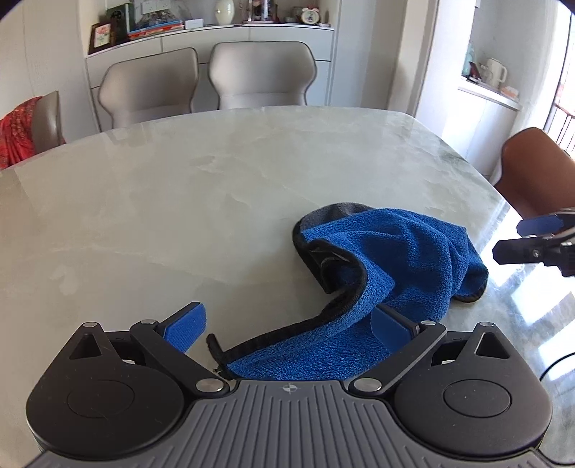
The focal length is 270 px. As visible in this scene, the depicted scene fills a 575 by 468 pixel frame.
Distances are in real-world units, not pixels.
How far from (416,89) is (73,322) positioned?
1538mm

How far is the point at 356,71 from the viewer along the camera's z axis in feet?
3.97

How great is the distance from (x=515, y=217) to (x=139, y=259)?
23.92 inches

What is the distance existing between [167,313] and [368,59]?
1.51 m

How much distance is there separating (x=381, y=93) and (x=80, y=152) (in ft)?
4.91

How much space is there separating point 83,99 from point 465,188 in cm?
160.8

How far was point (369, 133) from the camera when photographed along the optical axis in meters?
0.53

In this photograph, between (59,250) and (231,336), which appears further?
(59,250)

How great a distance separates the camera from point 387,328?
124 millimetres

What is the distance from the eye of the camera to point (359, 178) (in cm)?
40.0

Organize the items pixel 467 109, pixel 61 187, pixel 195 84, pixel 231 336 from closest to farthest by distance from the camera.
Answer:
pixel 231 336
pixel 61 187
pixel 195 84
pixel 467 109

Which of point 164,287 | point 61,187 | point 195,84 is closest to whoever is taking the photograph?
point 164,287

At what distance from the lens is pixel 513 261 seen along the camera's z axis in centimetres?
14.4

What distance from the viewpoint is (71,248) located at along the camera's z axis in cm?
27.4

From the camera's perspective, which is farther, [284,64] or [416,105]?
[416,105]

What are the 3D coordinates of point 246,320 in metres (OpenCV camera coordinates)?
(-0.037, 0.068, 0.234)

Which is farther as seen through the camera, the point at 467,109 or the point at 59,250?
the point at 467,109

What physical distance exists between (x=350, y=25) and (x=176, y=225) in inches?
53.66

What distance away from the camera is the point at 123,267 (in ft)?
0.86

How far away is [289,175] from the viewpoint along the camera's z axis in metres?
0.39

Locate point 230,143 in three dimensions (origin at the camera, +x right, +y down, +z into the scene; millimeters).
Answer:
(-104, -182, 459)

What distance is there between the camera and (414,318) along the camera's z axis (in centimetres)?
20.8

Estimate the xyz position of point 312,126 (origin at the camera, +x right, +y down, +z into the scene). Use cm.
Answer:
(5.0, -24.5, 52.7)
